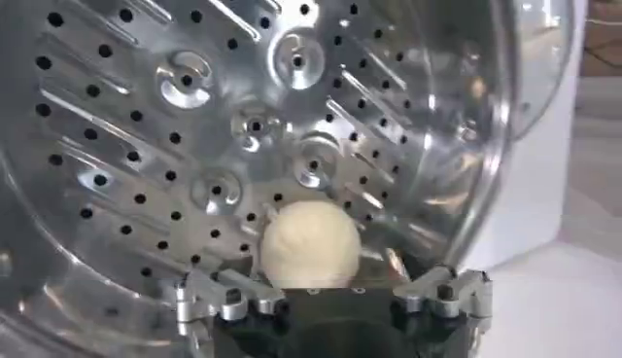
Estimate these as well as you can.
In terms of distance to the camera, which is greater: point column 224, row 31 or point column 580, row 150? Reply in plain English.
Answer:
Point column 580, row 150, it's more distant.
So how far away from us is point column 250, row 110 in this picture, in millimeters? A rough figure will do. Reply in plain English.
Answer:
Close to 204 millimetres.
Depth estimate for point column 47, row 213, please. Measure in millimeters. A rough figure will do. Reply in plain English.
Answer:
Approximately 181 millimetres.
More than 400 millimetres between the camera and point column 432, row 59?
Answer:
No
If I drew a straight line from point column 550, row 334 to point column 432, row 59, how long would it be, in millimeters? A rough figure will do. Reply in plain English.
Answer:
approx 417 millimetres
Say the depth of point column 22, row 116. Measure in millimeters. A rough figure will do. Reply in plain English.
Answer:
167 millimetres, roughly.
